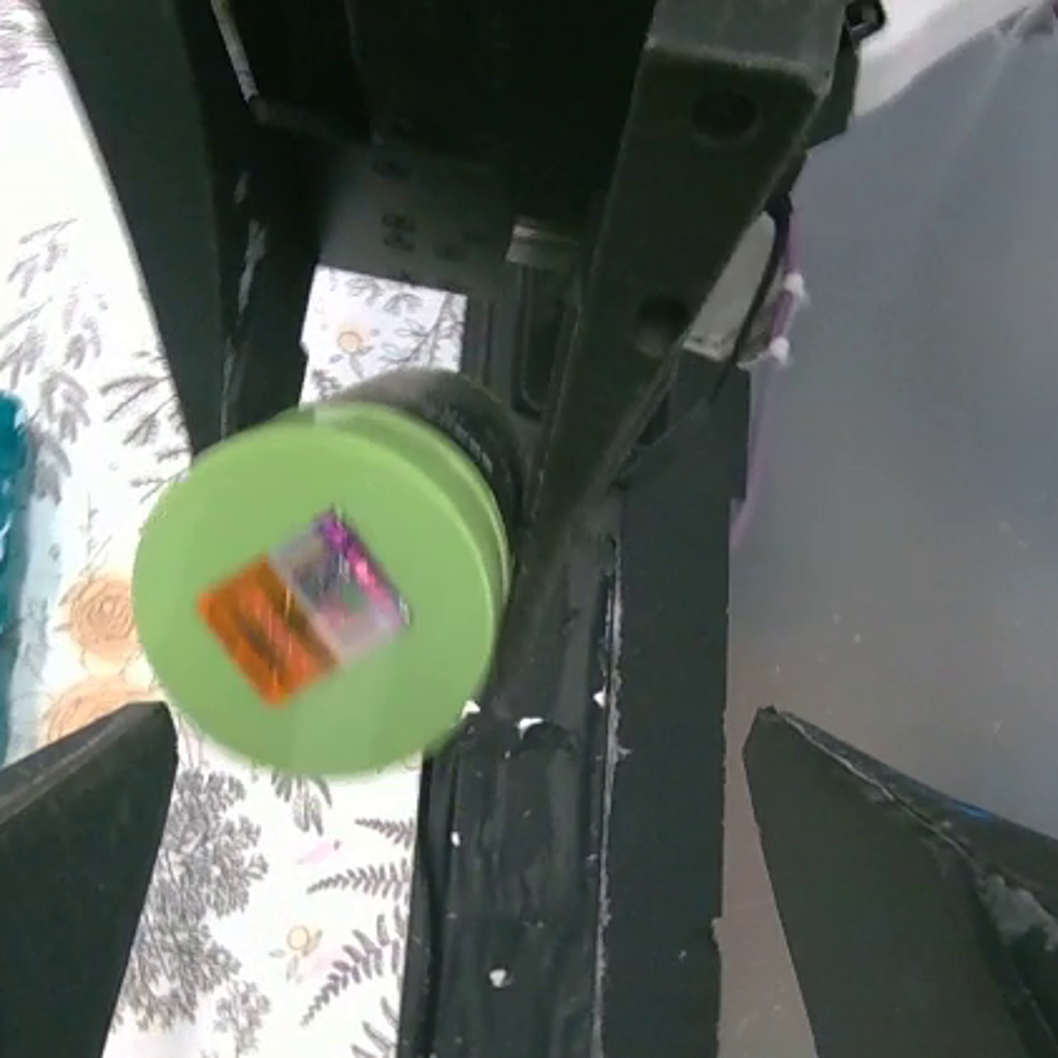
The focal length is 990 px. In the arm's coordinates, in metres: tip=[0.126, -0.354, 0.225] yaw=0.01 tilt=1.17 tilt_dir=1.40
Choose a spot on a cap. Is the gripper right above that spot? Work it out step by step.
Cap: pixel (322, 604)
Where the gripper would land: (233, 805)
Error right in the image ≈ -0.027 m, ignoring height (the point only appears right of the landing spot because of the viewpoint)
Error up in the image ≈ 0.013 m
Image right, in the arm's axes = (cos(yaw), sin(yaw)) = (cos(0.01), sin(0.01)) = (1.000, 0.010)
Image up, in the arm's axes = (-sin(yaw), cos(yaw)) = (-0.010, 1.000)
Move = error right * image right + error up * image up = -0.027 * (1.000, 0.010) + 0.013 * (-0.010, 1.000) = (-0.027, 0.013) m
New position = tip + move = (0.126, -0.354) + (-0.027, 0.013) = (0.099, -0.341) m
Length of the move = sqrt((-0.027)^2 + 0.013^2) = 0.030 m
Lined up (within 0.02 m)? 0.030 >= 0.02, so no
